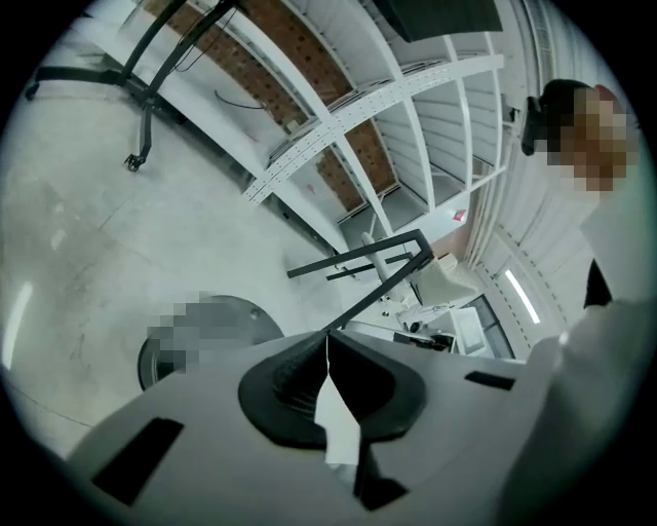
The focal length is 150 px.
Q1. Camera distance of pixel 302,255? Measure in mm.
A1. Pixel 302,255 sits about 1015 mm away.

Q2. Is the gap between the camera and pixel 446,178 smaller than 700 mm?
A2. no

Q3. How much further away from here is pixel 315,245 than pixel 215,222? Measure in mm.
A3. Pixel 315,245 sits 788 mm further back.

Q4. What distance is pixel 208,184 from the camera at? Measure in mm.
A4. That's 566 mm.

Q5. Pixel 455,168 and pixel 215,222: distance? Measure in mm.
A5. I'd say 1772 mm.

